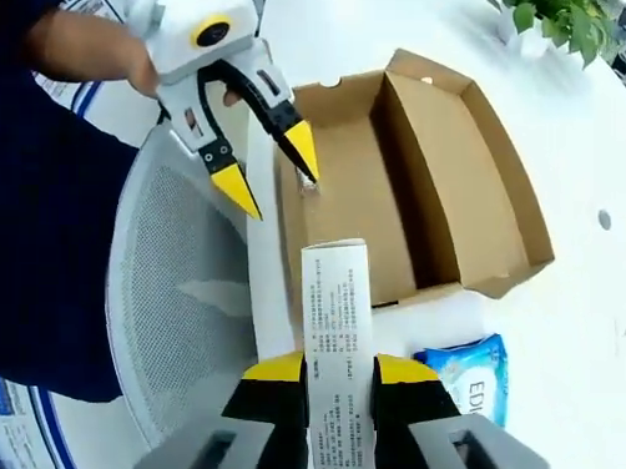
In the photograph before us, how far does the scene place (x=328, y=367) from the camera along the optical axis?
0.313 ft

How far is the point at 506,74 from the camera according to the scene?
1.169 feet

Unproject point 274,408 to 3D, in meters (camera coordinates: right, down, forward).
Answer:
(-0.012, 0.050, 0.064)

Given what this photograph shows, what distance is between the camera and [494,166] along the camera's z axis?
29.3 centimetres

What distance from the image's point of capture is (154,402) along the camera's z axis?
200mm

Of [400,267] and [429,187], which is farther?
[400,267]

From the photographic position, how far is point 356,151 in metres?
0.366

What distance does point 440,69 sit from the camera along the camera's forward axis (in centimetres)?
29.4

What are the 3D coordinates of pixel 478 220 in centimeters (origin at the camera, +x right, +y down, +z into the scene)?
(17.6, -1.6, 24.1)

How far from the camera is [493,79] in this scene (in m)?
0.359

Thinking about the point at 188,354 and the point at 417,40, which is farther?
the point at 417,40

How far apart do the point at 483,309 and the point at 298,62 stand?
0.557 metres

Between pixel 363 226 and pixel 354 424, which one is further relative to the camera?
pixel 363 226

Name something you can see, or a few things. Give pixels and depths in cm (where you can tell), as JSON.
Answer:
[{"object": "grey mesh chair", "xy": [181, 296]}, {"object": "white carton", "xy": [337, 376], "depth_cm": 9.3}, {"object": "soft pack", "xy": [470, 376], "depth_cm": 21.7}, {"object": "shoe box", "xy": [433, 187], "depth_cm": 24.3}, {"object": "tabletop", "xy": [614, 307]}]

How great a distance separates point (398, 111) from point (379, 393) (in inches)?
12.30

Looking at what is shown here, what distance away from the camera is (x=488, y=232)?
0.240 metres

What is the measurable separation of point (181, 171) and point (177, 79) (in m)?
0.196

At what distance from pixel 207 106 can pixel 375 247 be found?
0.244 meters
